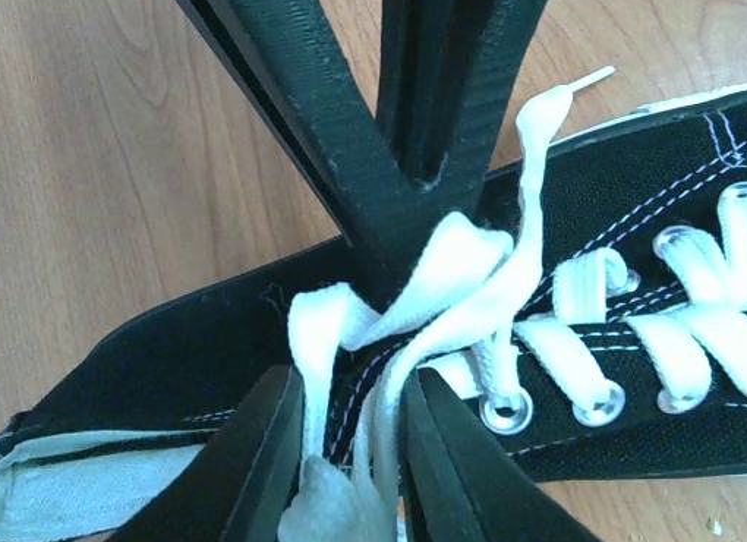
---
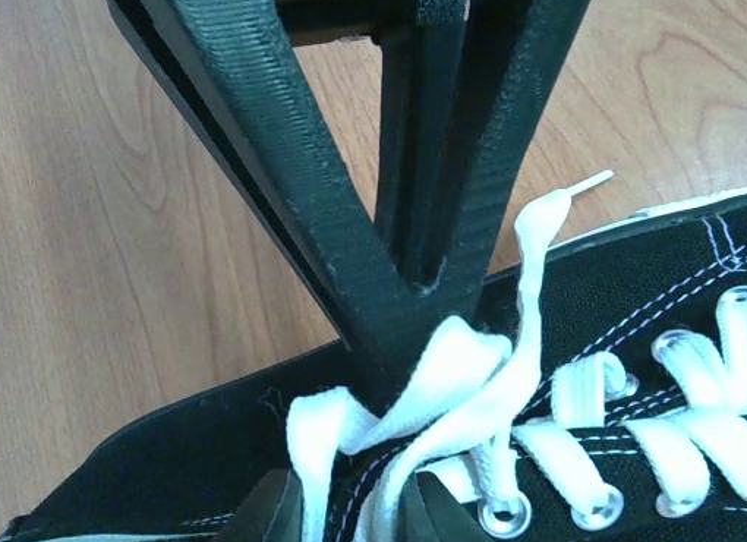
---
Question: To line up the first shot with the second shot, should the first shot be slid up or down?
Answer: down

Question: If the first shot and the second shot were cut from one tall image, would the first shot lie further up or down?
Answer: down

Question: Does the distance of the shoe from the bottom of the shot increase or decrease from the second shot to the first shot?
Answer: increase

